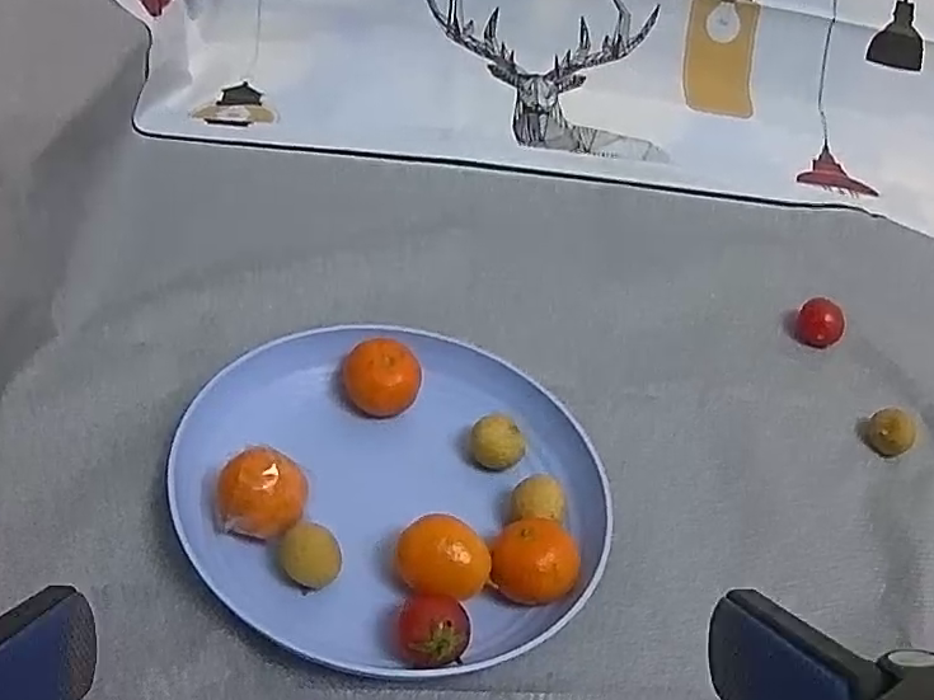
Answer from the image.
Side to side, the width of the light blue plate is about 8 inches.
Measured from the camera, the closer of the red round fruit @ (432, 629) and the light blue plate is the red round fruit.
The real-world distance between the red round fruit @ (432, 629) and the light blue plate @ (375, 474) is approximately 4 inches.
